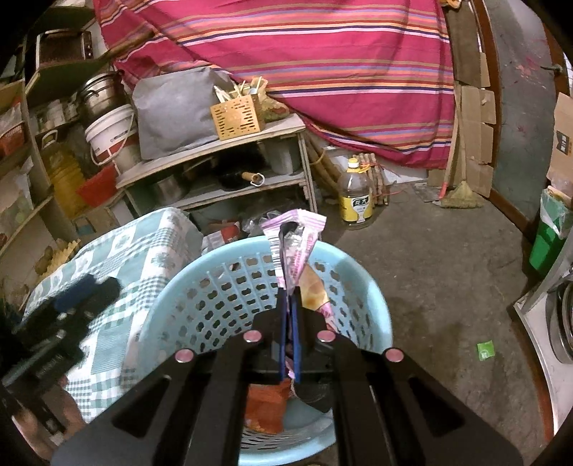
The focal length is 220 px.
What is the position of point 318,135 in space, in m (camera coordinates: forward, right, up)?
(1.020, 0.152, 0.498)

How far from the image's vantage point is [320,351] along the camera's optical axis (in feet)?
0.243

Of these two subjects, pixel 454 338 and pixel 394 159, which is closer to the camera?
pixel 454 338

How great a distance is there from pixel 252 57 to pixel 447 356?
4.482ft

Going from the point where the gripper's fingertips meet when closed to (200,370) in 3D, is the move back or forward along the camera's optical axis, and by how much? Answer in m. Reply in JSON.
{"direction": "back", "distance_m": 0.066}

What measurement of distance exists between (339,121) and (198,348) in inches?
41.10

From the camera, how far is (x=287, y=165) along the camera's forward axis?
76.4 centimetres

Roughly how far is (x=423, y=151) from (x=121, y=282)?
1434mm

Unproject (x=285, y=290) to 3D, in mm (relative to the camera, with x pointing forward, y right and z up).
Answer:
(112, -1, -29)

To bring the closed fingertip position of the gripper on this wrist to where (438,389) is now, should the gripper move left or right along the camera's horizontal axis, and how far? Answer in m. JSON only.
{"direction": "right", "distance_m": 0.046}

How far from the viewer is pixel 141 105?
0.627m

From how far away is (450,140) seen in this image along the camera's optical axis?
0.995 m

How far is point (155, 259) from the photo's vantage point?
12.71 inches

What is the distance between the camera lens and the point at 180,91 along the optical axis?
1.980 ft

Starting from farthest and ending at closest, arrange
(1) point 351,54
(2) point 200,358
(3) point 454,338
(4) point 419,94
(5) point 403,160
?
(5) point 403,160 > (4) point 419,94 > (1) point 351,54 > (3) point 454,338 > (2) point 200,358

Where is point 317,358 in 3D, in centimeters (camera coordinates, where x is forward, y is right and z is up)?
(7.1, 1.1, -4.5)

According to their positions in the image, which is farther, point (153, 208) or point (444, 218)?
point (444, 218)

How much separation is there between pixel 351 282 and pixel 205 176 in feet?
3.130

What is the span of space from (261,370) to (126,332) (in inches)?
10.26

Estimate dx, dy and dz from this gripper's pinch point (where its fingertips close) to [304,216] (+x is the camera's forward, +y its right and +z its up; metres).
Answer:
(0.004, 0.009, 0.047)

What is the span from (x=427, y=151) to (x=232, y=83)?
1106mm

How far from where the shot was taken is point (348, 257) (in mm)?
224

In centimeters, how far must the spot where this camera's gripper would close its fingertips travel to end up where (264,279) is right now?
18.2

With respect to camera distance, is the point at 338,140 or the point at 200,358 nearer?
the point at 200,358

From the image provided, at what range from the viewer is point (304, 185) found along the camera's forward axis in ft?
2.530

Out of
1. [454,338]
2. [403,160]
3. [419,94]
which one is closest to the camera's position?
[454,338]

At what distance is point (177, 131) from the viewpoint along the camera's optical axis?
69.7 cm
